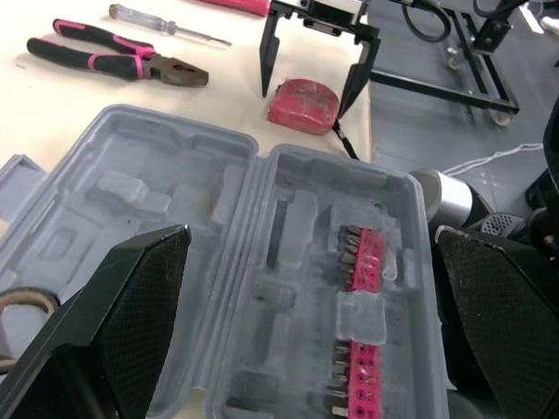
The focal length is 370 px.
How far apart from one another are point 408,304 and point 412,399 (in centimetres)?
5.5

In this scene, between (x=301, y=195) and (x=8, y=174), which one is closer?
(x=8, y=174)

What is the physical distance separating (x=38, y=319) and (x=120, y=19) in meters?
0.325

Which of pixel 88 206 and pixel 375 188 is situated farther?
pixel 375 188

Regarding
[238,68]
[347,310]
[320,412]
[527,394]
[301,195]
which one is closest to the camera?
[527,394]

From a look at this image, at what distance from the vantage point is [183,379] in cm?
17.9

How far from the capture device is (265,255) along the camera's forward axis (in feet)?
0.754

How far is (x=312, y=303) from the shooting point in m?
0.223

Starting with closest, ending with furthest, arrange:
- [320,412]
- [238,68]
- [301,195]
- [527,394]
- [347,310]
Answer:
1. [527,394]
2. [320,412]
3. [347,310]
4. [301,195]
5. [238,68]

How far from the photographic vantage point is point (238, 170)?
0.264 metres

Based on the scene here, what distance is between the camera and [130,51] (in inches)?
13.14

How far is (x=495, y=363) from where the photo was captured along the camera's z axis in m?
0.076

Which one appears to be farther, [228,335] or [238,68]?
[238,68]

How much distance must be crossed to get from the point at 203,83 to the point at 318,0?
123 millimetres

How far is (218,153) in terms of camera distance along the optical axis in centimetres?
28.4

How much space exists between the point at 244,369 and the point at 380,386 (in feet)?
0.238

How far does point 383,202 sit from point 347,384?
0.139 meters

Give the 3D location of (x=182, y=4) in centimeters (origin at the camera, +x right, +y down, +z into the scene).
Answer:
(-11.6, -24.5, 43.2)

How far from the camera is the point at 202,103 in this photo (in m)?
0.328

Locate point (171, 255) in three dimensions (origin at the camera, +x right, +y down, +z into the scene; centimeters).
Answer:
(-2.6, 1.1, 8.7)

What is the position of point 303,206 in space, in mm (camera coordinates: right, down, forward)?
(17, -2, 256)

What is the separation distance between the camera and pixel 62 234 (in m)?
0.219
